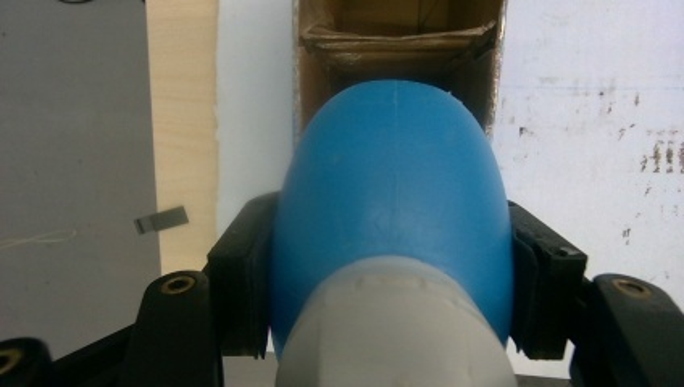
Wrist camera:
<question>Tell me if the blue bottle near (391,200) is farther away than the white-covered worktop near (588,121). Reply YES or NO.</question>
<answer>NO.</answer>
